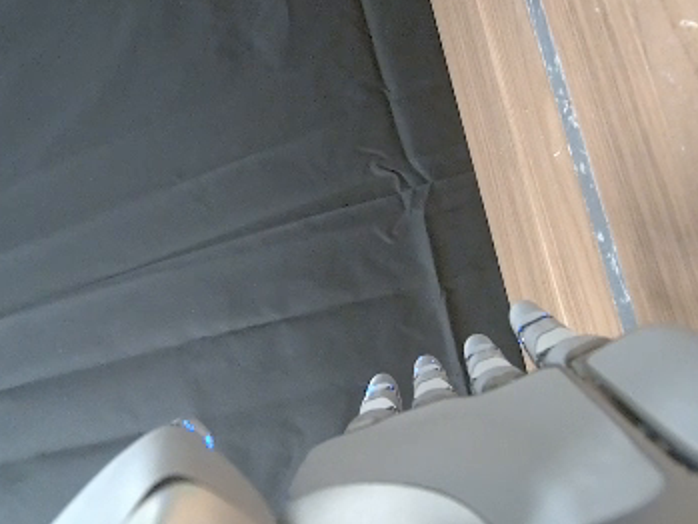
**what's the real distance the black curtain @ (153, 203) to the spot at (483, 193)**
40.2 cm.

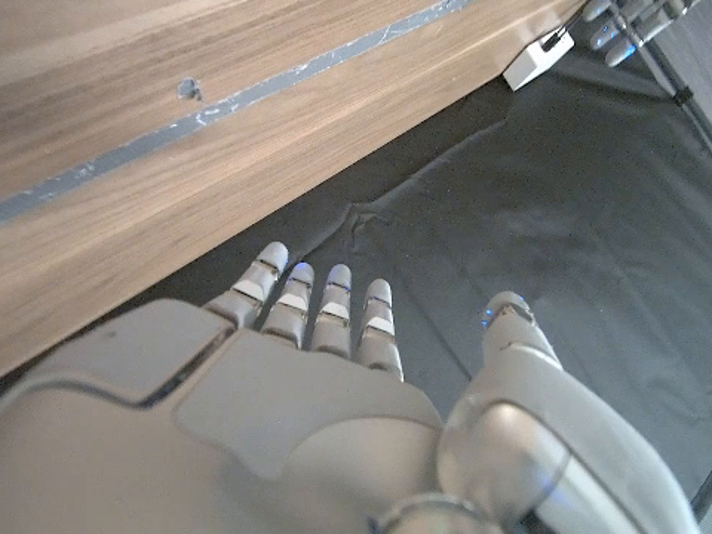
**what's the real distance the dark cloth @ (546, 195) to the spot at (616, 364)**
31.7 cm.

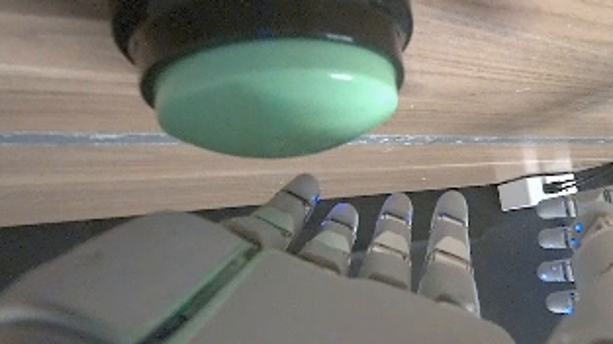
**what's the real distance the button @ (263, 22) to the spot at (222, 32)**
1.0 cm.

